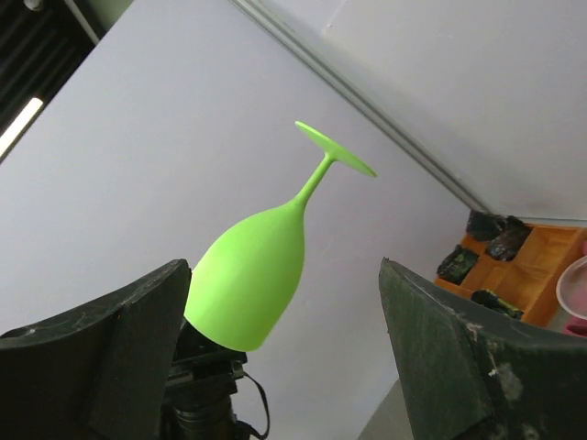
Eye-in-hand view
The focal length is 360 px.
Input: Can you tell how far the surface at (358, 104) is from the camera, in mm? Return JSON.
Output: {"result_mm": 799}
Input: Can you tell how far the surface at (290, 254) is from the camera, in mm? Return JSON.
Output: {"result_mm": 267}
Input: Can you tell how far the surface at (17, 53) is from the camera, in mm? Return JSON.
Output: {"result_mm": 2138}
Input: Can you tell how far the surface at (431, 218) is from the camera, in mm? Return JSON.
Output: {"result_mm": 873}
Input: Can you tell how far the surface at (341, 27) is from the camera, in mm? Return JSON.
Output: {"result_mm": 650}
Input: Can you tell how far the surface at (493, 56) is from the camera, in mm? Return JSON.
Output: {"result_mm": 497}
